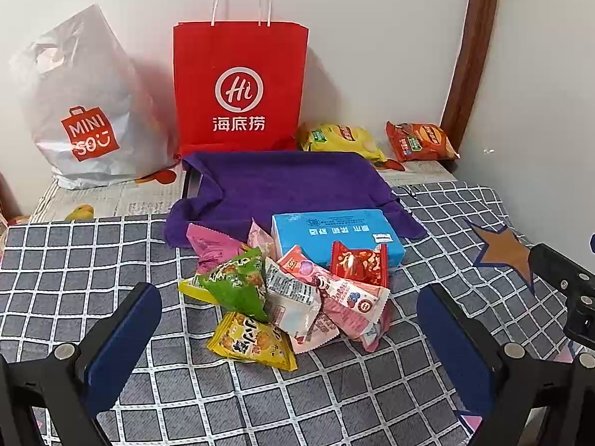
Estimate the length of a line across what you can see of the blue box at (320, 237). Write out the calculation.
Physical size ≈ 16.0 cm
Opposite edges: (272, 237), (398, 239)
Size in the image = √((398 - 272)² + (239 - 237)²) = 126 px
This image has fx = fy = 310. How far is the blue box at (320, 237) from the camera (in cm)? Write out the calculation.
Depth = focal length × physical size / size in the image = 310 × 16.0 / 126 = 39.4 cm
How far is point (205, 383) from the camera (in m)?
0.248
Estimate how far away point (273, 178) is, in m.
0.564
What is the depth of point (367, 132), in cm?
70.0
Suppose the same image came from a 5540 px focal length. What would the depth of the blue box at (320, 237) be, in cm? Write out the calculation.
Depth = focal length × physical size / size in the image = 5540 × 16.0 / 126 = 703.5 cm
